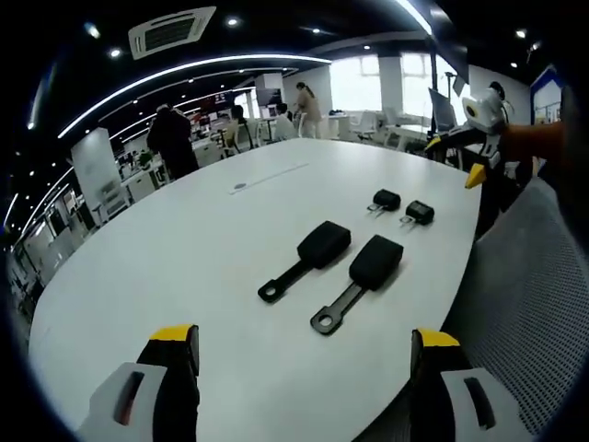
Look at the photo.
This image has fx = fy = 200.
Kindly provide the distance between the surface at (x=305, y=395) and the surface at (x=235, y=331). (in centimeters) Answer: approximately 11.0 cm
How do the surface at (x=369, y=73) and the surface at (x=327, y=68) compare, which is closer to the camera? Answer: the surface at (x=369, y=73)
What's the depth of the surface at (x=235, y=331) in this frame (centimeters)? Answer: approximately 20.4 cm
Please report the distance between the lens and the surface at (x=238, y=161). (in centimeters) Answer: approximately 81.8 cm
Guess how far the surface at (x=264, y=386) is from the lens. (in centimeters) Answer: approximately 15.1 cm
how far away is the surface at (x=238, y=161) from the surface at (x=254, y=72)
(in centimeters) Answer: approximately 588.3 cm
Quick one: depth of the surface at (x=254, y=72) (centimeters)? Answer: approximately 426.7 cm
how far away is the surface at (x=305, y=395) from the camera in this shot
(in centimeters) Answer: approximately 14.2 cm
